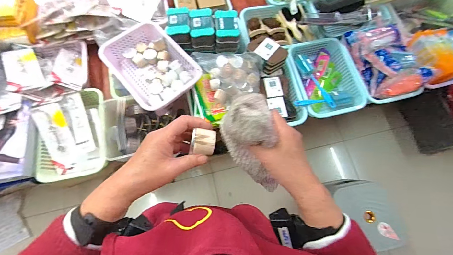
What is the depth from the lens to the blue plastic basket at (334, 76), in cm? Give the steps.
Edges: (314, 40), (341, 114)
Actual size parallel to the image plane ≈ 31.4 cm
Size in pixels = √((341 − 314)² + (114 − 40)²) = 79 px
Focal length ≈ 230 px
Distance = focal length × actual size / size in pixels = 230 × 31.4 / 79 = 91.4 cm
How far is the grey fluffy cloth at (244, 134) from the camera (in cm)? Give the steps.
Edges: (242, 94), (270, 191)
Actual size parallel to the image plane ≈ 15.7 cm
Size in pixels = √((270 − 242)² + (191 − 94)²) = 101 px
Distance = focal length × actual size / size in pixels = 230 × 15.7 / 101 = 35.8 cm
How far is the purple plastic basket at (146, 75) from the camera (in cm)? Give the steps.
Edges: (120, 33), (177, 98)
Actual size parallel to the image plane ≈ 30.1 cm
Size in pixels = √((177 − 120)² + (98 − 33)²) = 86 px
Distance = focal length × actual size / size in pixels = 230 × 30.1 / 86 = 80.5 cm
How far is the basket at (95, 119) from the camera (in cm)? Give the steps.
Edges: (84, 88), (84, 176)
Actual size parallel to the image plane ≈ 30.1 cm
Size in pixels = 176 − 88 = 88 px
Distance = focal length × actual size / size in pixels = 230 × 30.1 / 88 = 78.7 cm
